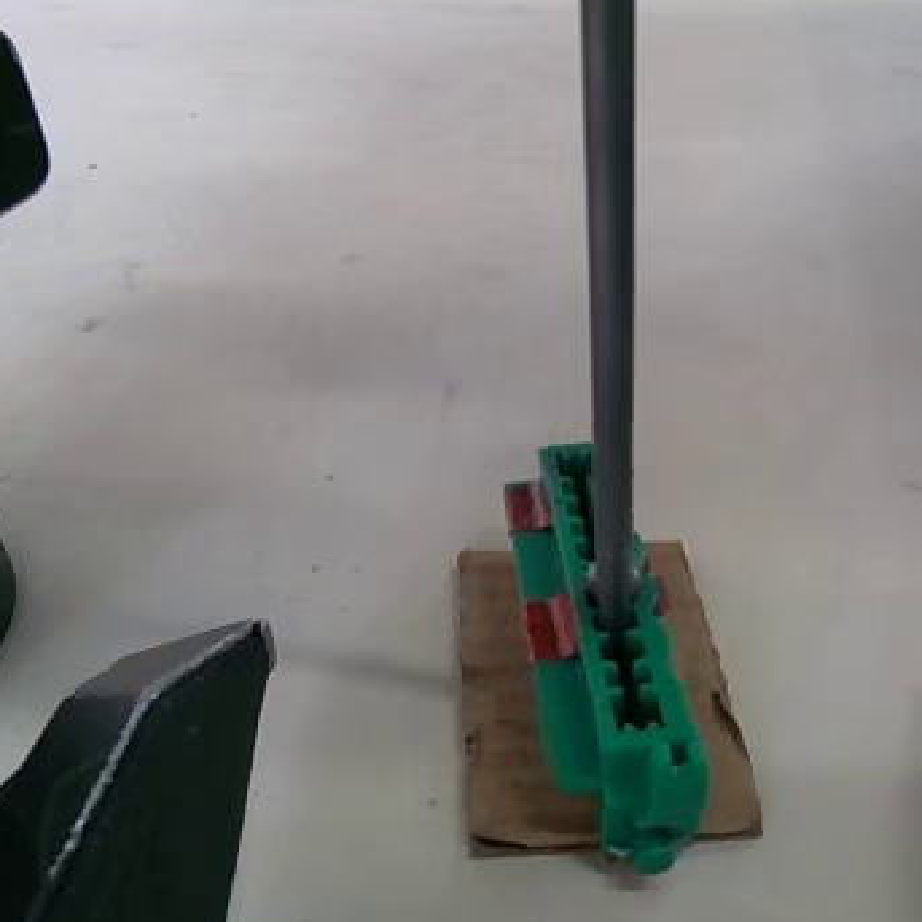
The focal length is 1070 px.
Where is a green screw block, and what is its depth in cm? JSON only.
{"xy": [622, 740], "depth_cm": 8.8}
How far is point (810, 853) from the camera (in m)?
0.096
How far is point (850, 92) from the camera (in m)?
0.225
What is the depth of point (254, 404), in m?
0.144
